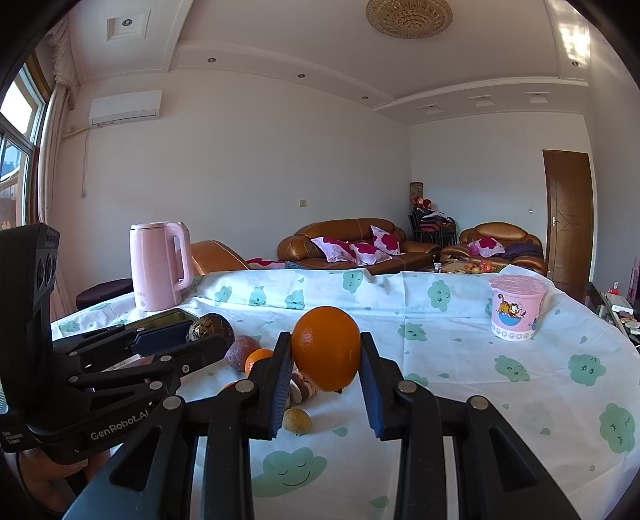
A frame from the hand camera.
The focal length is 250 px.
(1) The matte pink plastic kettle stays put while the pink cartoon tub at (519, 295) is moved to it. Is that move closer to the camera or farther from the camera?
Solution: farther
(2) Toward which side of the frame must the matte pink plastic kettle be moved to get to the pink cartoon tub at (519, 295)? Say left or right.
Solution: right
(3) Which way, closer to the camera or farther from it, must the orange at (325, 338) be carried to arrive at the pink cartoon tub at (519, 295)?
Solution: farther
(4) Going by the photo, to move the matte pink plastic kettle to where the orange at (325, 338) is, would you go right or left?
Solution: right
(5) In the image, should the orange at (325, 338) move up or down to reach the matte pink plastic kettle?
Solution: up
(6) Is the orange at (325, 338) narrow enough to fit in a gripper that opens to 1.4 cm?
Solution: No
